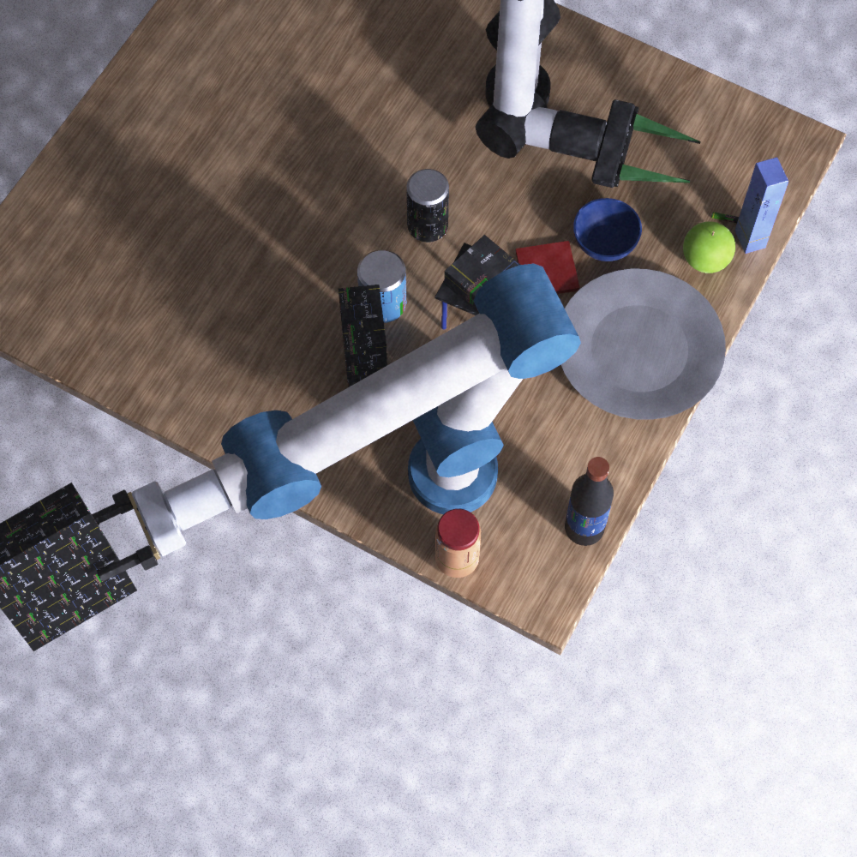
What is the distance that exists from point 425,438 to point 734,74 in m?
1.663

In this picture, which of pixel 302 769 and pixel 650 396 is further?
pixel 302 769

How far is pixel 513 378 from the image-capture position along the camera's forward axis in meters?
2.345

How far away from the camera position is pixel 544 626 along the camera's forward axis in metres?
2.576

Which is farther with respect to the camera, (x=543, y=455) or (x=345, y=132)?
(x=345, y=132)

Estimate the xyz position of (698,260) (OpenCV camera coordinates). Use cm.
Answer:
(42.3, -26.4, 276.6)

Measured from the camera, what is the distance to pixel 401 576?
3329 mm

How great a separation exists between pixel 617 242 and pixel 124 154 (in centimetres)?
82.0

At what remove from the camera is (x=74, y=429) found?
345.2cm

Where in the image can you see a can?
(388,279)

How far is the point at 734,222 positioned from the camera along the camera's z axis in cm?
284.9

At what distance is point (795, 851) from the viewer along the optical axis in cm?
312.0

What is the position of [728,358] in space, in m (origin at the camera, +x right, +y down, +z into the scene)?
(0.598, -0.139, 3.517)

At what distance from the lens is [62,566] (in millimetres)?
2322

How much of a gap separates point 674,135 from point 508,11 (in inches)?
13.18

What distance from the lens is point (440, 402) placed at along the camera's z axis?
232.6 centimetres

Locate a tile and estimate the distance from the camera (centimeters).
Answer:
[553, 264], 281.2 centimeters

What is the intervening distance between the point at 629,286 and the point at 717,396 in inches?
29.69
